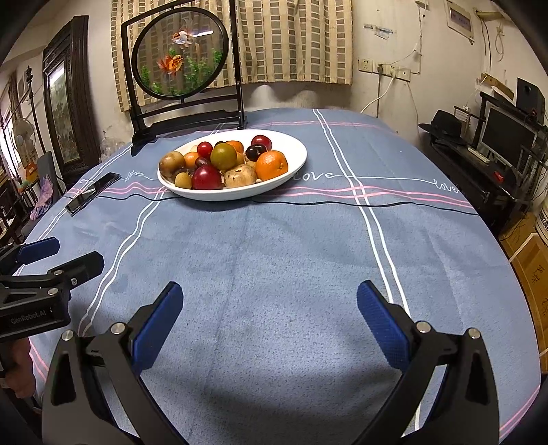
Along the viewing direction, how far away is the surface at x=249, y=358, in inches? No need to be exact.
5 in
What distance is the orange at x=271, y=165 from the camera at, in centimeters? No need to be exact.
27 cm
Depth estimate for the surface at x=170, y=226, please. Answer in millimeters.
255 mm
